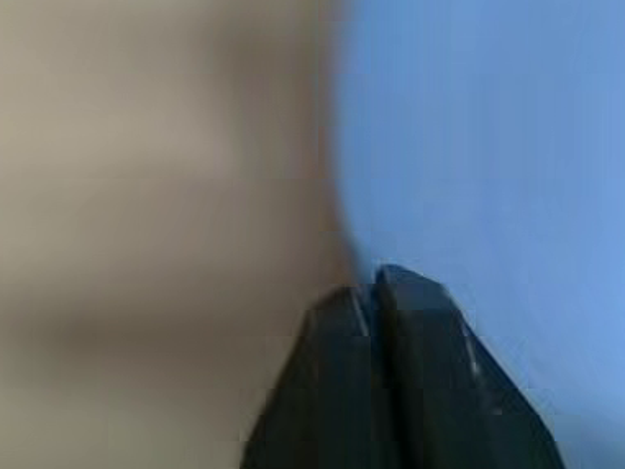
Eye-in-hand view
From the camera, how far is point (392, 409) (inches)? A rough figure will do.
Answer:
approximately 3 in
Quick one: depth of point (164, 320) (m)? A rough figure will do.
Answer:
approximately 0.12 m
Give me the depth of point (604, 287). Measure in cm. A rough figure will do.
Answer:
approximately 11 cm
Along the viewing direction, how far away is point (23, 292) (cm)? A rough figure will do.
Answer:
approximately 12 cm
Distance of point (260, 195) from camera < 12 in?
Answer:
yes
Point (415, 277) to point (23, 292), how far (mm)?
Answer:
approximately 74 mm
